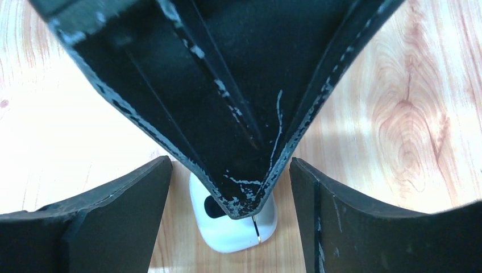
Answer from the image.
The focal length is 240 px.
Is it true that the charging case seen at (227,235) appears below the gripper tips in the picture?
yes
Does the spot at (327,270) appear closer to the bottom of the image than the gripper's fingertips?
yes
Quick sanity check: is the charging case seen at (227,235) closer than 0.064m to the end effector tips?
yes
